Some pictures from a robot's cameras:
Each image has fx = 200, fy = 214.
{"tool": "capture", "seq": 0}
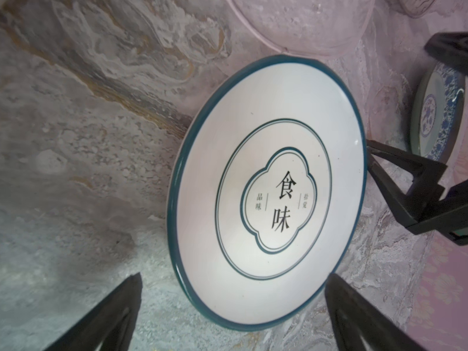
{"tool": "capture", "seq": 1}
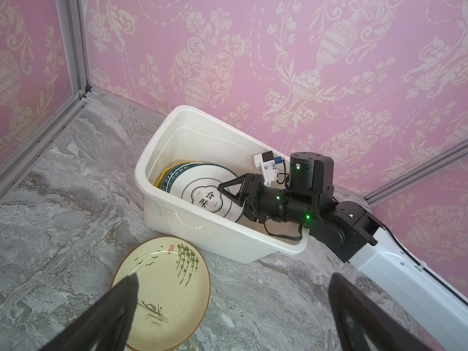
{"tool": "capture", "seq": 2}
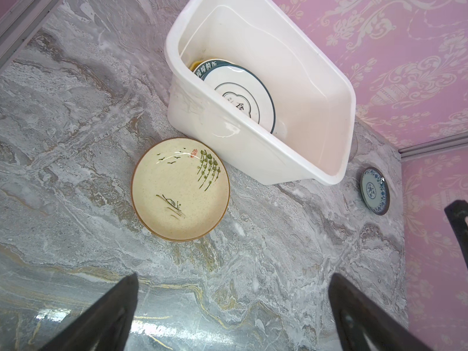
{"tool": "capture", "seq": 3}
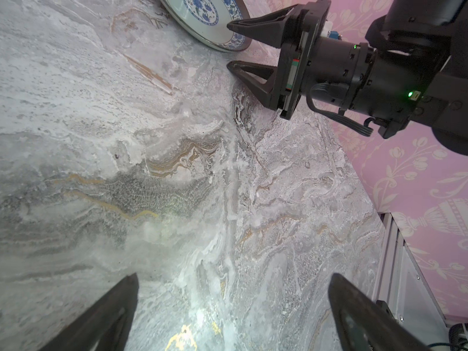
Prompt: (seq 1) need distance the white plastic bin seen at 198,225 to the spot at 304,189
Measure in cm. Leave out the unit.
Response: 19.5

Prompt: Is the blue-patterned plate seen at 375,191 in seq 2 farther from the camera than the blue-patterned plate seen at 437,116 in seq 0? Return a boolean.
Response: true

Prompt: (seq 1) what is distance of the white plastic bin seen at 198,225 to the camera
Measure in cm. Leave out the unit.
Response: 35.9

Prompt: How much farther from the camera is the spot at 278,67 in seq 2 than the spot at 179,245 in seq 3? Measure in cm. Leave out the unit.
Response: 25.6

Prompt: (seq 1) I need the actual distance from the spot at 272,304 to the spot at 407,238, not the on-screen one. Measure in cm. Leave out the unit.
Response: 65.7

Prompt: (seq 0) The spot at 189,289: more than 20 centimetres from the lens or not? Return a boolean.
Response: false

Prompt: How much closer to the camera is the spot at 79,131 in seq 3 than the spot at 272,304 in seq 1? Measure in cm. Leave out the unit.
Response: 32.3

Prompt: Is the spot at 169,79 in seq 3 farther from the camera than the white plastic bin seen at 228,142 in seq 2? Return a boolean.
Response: false

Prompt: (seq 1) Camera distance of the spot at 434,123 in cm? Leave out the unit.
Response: 63.2

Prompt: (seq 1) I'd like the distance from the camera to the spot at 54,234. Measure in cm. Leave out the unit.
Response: 36.4

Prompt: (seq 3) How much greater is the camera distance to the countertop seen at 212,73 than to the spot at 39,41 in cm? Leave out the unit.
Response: 9.9

